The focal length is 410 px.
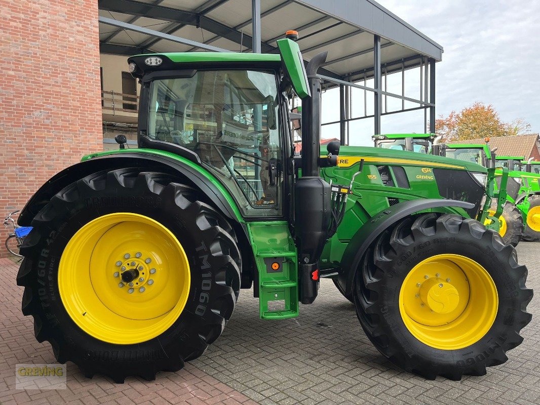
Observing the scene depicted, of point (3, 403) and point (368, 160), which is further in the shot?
point (368, 160)

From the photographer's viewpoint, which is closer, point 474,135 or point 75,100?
point 75,100

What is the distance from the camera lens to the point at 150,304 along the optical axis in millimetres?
3131

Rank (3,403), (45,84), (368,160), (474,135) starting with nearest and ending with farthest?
(3,403)
(368,160)
(45,84)
(474,135)

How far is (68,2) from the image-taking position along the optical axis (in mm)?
8172

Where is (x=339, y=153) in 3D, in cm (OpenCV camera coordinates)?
(64, -45, 373)

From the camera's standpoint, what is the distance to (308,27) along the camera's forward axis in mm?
14211

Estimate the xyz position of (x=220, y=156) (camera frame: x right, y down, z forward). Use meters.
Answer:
(-0.40, -0.37, 3.31)

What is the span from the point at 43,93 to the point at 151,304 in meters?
6.67

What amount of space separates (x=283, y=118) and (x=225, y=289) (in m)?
1.43

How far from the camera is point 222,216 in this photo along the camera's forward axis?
309cm

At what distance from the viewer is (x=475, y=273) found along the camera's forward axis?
312 centimetres

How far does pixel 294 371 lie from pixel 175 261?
122 cm

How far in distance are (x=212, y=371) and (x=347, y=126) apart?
18876 millimetres

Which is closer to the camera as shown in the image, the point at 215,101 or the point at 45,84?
the point at 215,101

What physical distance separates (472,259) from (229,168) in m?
1.98

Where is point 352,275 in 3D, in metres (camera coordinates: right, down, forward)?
(0.62, 0.55, 3.09)

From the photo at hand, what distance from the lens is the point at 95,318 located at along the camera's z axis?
309 centimetres

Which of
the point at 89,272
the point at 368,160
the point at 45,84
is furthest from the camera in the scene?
the point at 45,84

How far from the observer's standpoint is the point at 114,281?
3.16m

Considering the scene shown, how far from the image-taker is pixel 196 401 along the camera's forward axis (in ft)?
8.73

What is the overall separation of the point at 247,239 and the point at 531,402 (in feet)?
7.19

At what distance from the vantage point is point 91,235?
308cm
